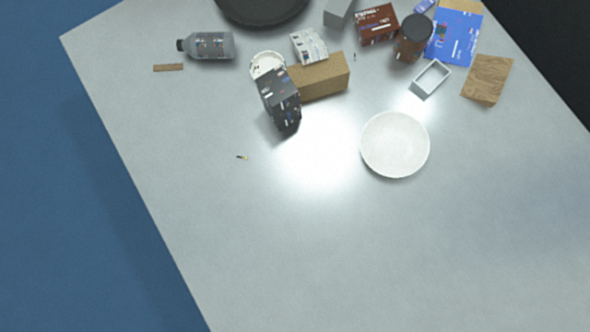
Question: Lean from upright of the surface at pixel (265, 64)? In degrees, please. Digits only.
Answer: 89

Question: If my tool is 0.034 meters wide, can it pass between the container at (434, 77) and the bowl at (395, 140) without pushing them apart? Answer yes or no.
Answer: Yes.

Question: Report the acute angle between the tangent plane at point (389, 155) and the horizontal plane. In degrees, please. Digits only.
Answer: 0

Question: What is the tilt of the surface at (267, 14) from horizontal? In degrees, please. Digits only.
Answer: 1

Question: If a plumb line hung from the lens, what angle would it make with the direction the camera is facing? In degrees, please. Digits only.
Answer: 13

